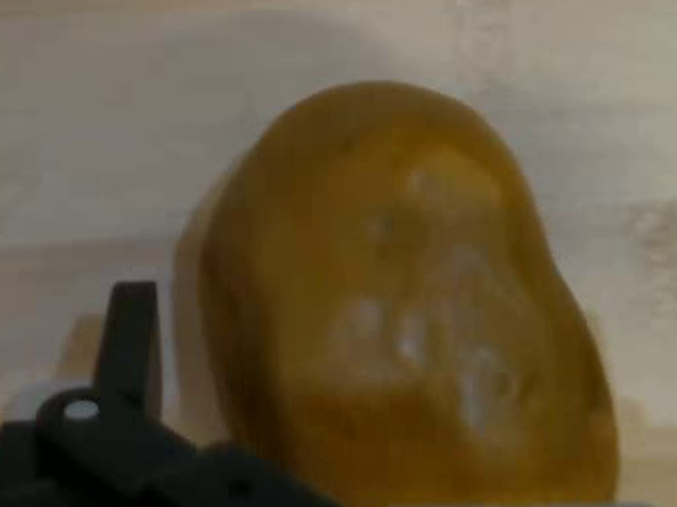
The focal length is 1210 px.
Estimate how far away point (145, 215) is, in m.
0.25
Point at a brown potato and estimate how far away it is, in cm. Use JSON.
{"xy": [403, 351], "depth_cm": 18.4}
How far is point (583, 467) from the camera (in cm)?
18.5
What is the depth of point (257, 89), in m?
0.25
